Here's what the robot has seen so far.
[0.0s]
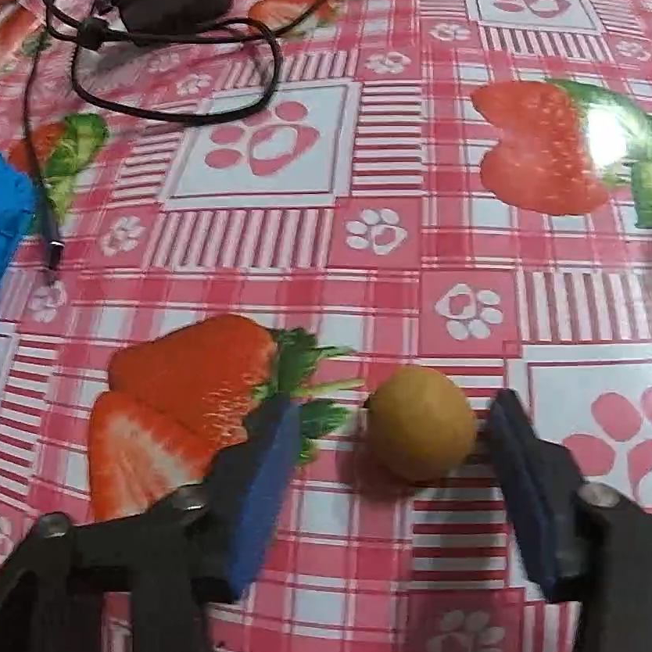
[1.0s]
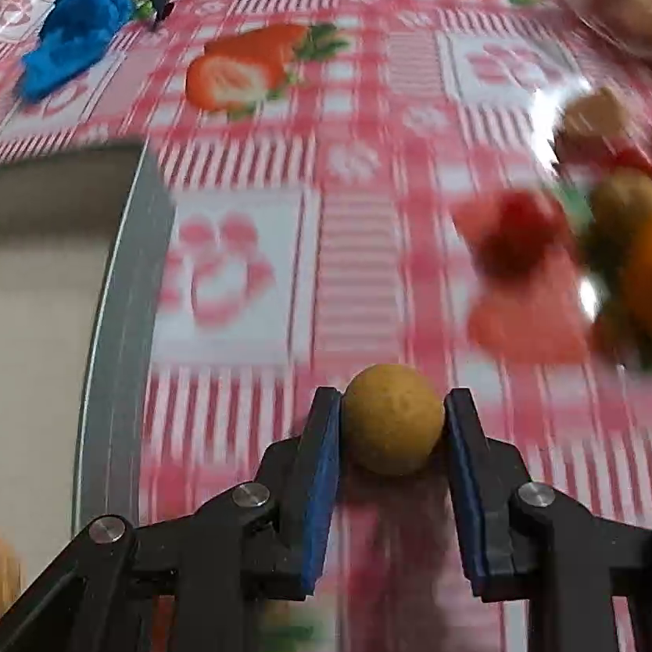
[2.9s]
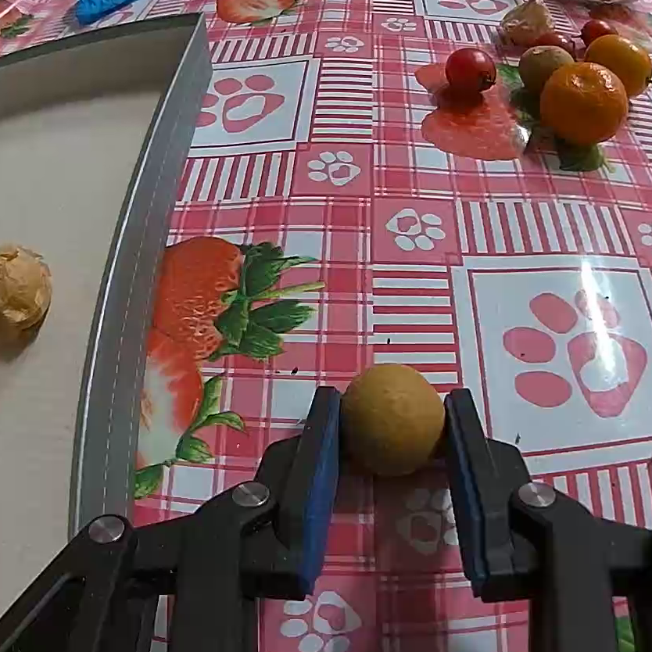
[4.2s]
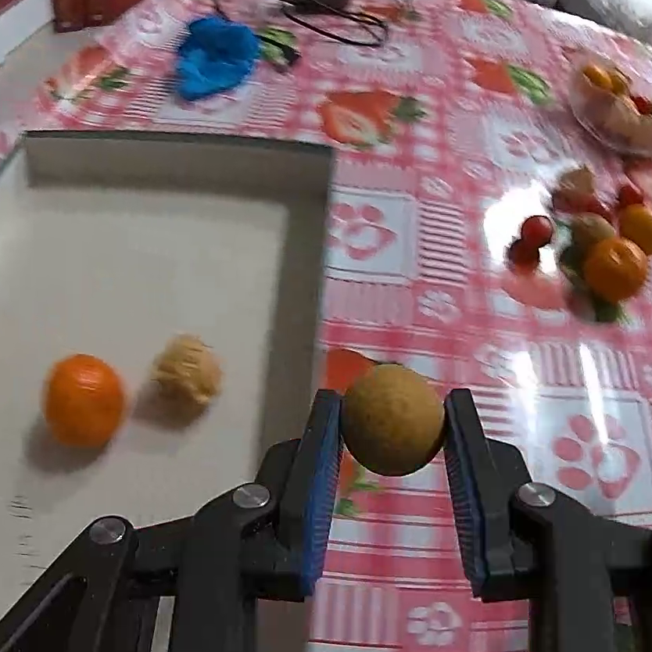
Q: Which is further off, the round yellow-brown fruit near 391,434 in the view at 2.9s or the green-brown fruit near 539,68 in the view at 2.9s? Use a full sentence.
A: Of the pair the round yellow-brown fruit near 391,434 in the view at 2.9s and the green-brown fruit near 539,68 in the view at 2.9s, the one farther out is the green-brown fruit.
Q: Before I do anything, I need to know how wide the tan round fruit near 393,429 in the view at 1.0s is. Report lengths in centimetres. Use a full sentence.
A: The real-world width of the tan round fruit near 393,429 in the view at 1.0s is close to 2.3cm.
